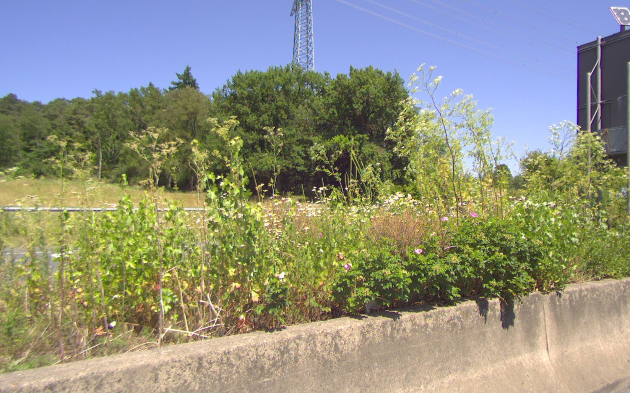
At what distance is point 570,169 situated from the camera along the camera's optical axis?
5293 millimetres

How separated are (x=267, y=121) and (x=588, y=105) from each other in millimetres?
49392

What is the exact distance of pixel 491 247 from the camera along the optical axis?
9.46 feet

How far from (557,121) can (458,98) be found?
2.57 metres

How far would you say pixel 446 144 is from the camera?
11.2 ft

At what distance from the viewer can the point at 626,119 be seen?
6.09 metres

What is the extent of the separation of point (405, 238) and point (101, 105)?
83795 millimetres

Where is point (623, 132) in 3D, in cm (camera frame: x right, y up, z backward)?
(462, 92, -581)

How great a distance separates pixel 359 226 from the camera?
3.11 m

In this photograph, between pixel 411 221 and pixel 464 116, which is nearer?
pixel 411 221

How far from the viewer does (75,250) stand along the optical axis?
105 inches

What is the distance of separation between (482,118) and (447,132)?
0.29 m

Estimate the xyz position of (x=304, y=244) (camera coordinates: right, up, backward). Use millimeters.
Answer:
(-87, -372, -3065)

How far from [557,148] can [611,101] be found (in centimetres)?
247

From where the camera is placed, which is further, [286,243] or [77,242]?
[286,243]

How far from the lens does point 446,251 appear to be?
2843 mm

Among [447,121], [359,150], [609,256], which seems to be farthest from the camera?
[359,150]

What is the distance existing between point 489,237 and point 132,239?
2.51m

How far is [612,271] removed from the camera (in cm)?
391

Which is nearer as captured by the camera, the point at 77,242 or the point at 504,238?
the point at 77,242

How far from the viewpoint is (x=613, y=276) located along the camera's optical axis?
386 centimetres

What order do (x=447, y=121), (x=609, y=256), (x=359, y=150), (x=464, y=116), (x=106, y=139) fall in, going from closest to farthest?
(x=464, y=116) → (x=447, y=121) → (x=609, y=256) → (x=359, y=150) → (x=106, y=139)

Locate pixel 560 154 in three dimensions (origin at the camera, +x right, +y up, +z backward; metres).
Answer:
(3.02, 0.50, -4.73)
